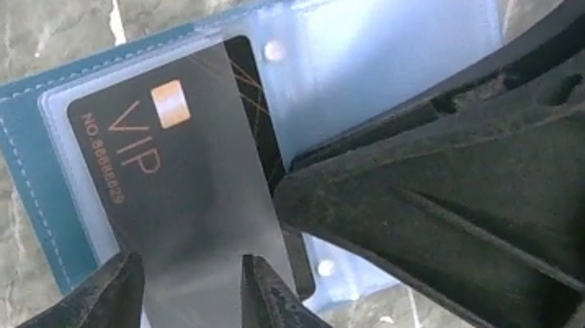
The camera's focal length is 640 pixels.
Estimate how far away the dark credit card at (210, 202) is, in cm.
18.4
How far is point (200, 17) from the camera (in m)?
0.176
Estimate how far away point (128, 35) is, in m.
0.171
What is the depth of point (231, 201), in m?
0.181
